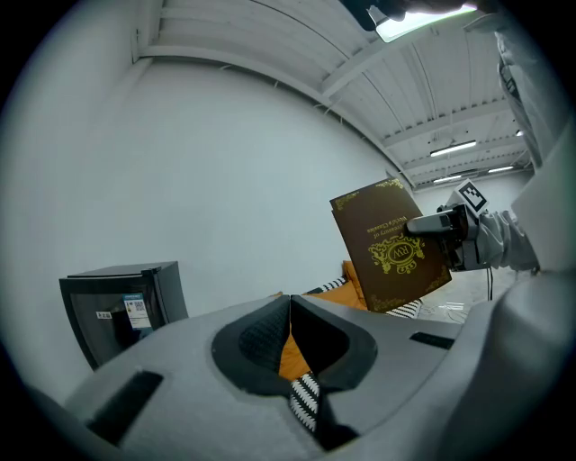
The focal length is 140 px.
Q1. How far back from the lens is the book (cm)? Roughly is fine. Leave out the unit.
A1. 20

